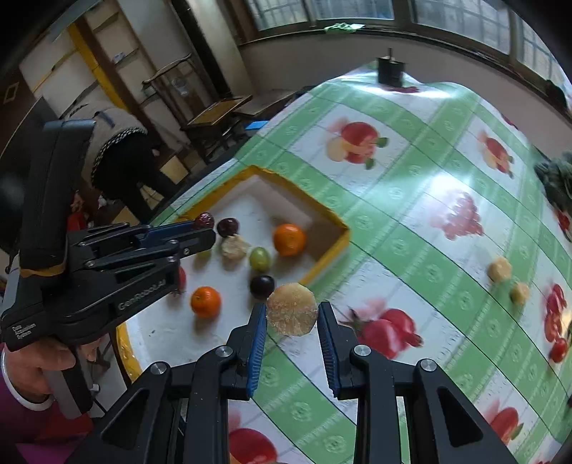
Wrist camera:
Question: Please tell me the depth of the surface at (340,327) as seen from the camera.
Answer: It's 95 millimeters away.

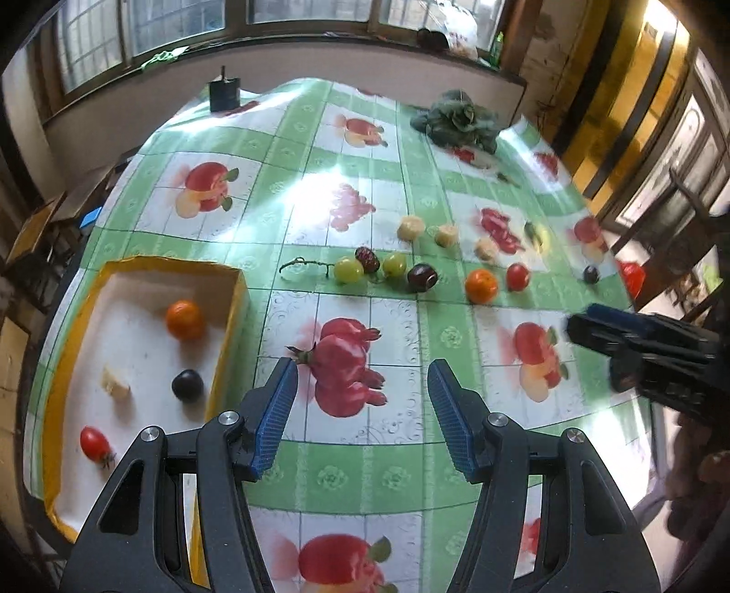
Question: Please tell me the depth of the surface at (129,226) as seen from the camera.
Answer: It's 257 millimeters away.

